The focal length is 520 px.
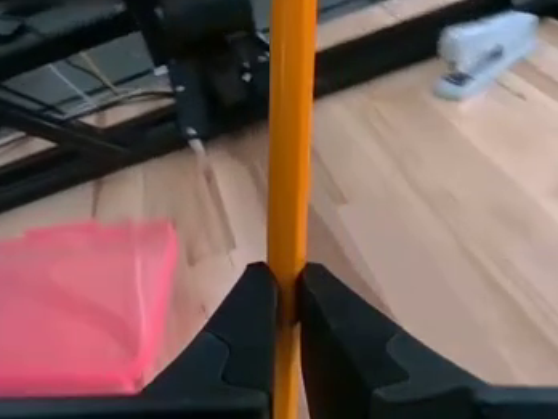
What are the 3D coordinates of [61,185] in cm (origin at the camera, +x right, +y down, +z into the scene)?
(-24.0, -2.7, 55.5)

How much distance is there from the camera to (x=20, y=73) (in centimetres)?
81.4

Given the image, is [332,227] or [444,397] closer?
[444,397]

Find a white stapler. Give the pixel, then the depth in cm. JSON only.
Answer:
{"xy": [488, 40], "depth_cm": 51.7}

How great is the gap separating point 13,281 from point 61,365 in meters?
0.13

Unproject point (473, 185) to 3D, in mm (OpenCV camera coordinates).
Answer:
(154, -20, 426)

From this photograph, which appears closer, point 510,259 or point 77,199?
point 510,259

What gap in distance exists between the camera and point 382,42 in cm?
60.8

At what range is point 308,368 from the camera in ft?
0.29

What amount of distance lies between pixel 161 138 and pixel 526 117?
1.171 ft

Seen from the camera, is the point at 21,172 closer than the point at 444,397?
No

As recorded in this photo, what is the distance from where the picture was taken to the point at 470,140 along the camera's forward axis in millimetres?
467

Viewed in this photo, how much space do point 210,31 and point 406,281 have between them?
292 mm

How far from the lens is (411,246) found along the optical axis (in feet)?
1.29

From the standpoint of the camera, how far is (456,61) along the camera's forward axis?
0.51 m

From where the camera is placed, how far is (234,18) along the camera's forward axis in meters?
0.49

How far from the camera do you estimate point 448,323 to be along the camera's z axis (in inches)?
13.39

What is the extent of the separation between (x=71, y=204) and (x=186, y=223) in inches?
5.95
